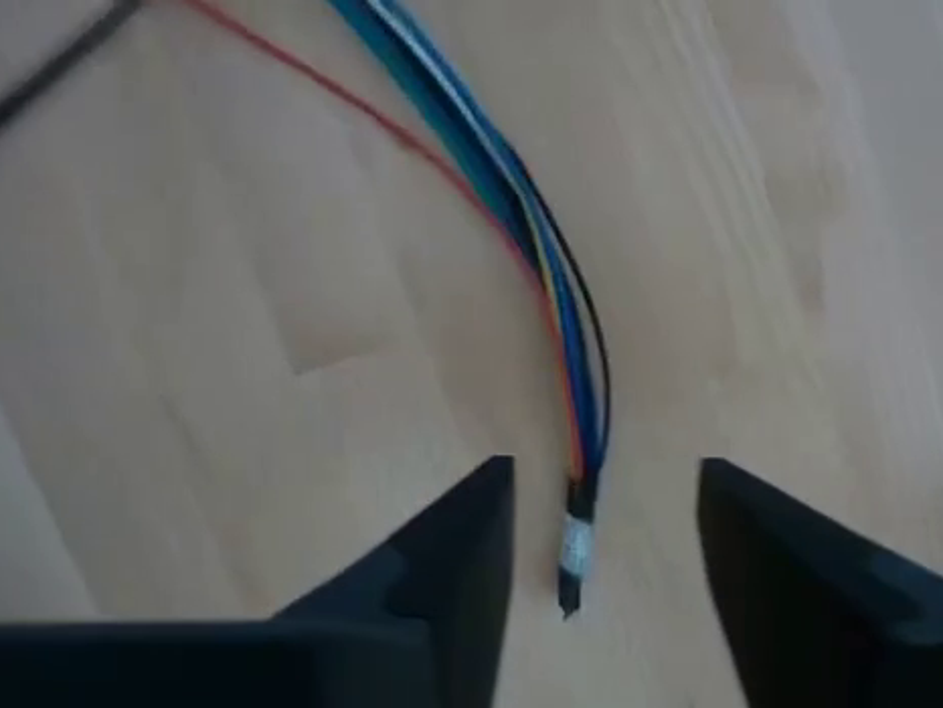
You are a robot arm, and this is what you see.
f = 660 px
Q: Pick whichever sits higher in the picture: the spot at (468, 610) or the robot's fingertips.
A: the robot's fingertips
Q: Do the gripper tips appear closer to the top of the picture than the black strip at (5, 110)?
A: no
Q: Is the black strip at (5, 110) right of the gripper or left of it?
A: left
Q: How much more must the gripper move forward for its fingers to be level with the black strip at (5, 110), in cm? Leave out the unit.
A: 11.3
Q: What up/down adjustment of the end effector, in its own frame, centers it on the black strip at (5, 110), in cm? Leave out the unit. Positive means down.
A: -6.0
